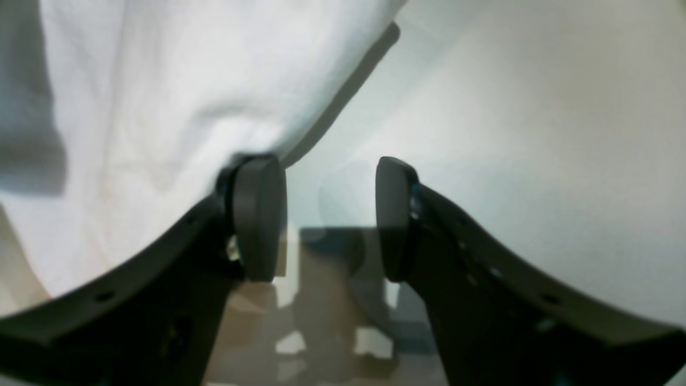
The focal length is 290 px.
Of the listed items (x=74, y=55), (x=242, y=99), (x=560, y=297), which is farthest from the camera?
(x=74, y=55)

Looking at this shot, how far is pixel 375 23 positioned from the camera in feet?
0.276

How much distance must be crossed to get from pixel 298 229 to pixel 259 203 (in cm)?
3.5

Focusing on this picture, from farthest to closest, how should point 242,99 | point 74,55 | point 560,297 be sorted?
1. point 74,55
2. point 242,99
3. point 560,297

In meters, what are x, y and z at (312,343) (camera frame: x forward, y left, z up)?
(0.112, 0.012, -0.057)

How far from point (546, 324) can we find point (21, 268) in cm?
18.2

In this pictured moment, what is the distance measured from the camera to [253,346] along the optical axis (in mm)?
114

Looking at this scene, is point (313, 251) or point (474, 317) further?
point (313, 251)

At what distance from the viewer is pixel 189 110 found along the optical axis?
0.288 feet

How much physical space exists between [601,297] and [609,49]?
90 mm

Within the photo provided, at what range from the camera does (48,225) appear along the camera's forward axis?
0.119 m

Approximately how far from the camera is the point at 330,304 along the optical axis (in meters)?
0.112

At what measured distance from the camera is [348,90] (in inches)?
4.41

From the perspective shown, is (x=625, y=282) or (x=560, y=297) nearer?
(x=560, y=297)

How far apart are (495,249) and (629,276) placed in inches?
3.17

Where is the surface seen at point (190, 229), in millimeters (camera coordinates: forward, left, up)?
(74, 38, -9)

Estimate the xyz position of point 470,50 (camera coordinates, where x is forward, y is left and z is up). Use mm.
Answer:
(109, -47, 53)

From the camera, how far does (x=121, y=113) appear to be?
10.0 centimetres

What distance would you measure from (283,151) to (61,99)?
10.0cm

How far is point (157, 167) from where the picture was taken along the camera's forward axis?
3.86 inches

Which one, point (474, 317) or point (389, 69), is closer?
point (474, 317)

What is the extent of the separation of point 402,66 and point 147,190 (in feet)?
0.331

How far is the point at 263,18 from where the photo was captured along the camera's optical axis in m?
0.079
